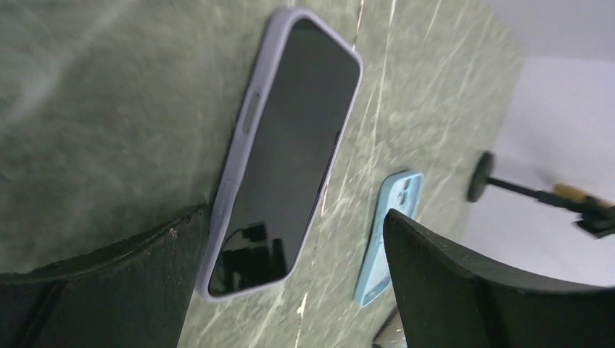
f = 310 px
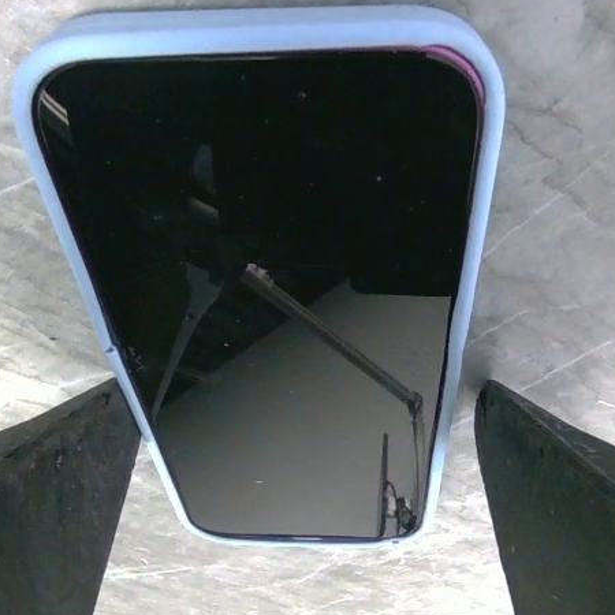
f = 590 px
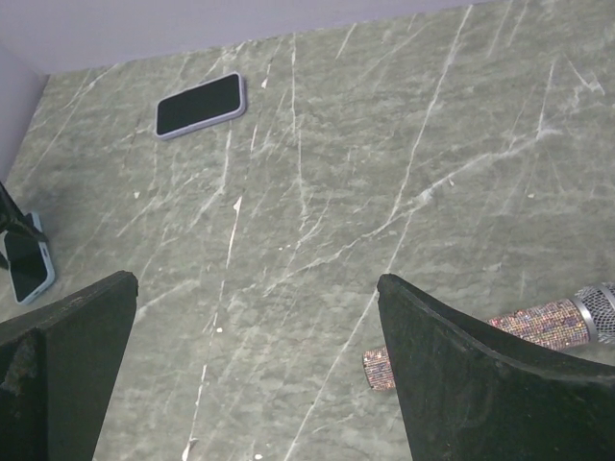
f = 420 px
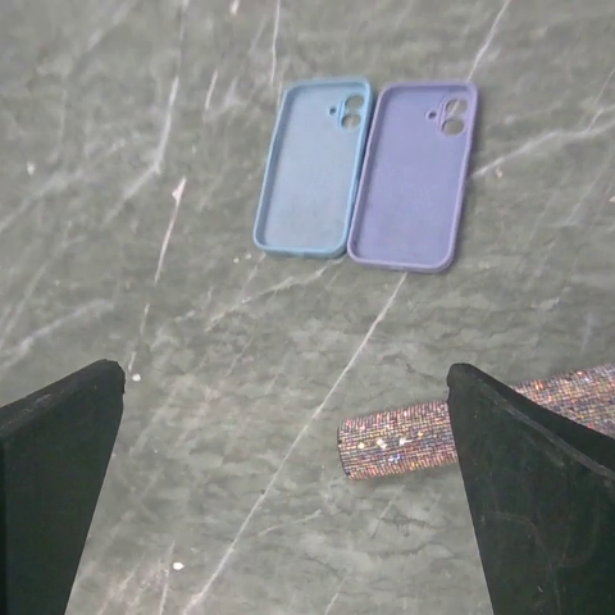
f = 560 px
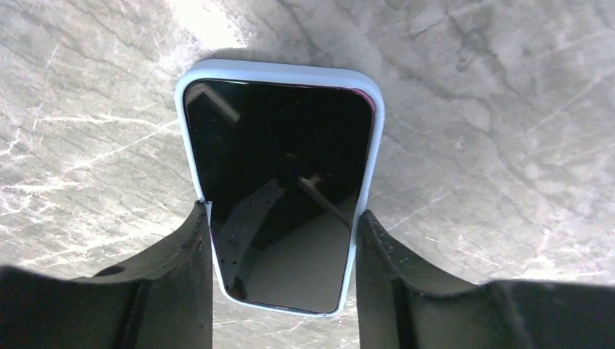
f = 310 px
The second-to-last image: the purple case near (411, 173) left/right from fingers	Right: 3.4 in.
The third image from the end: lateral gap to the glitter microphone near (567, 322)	Right: 9.8 in.
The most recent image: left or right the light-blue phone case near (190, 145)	Left.
